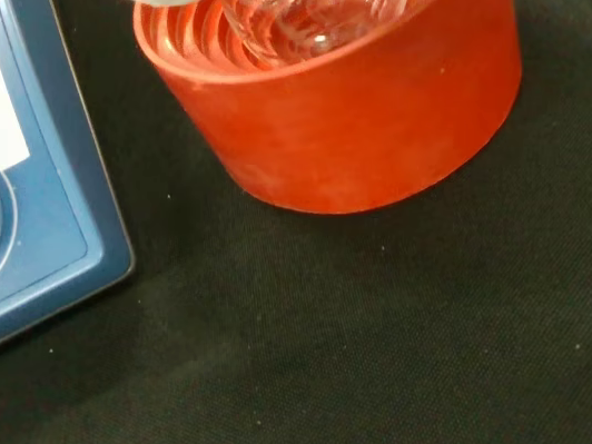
The surface at (297,364) and the surface at (178,177) are 7.6 centimeters apart.
Comparing the surface at (265,406) with the surface at (178,177), the object at greater depth is the surface at (178,177).
Measured point to point, the surface at (364,334) and the surface at (548,79) are 8.6 centimeters apart.
The camera is separated from the surface at (432,205) by 17.1 centimeters.
Of the surface at (364,334) and the surface at (548,79), the one in front from the camera's view is the surface at (364,334).
The surface at (285,11) sits 17.4 centimeters from the camera.
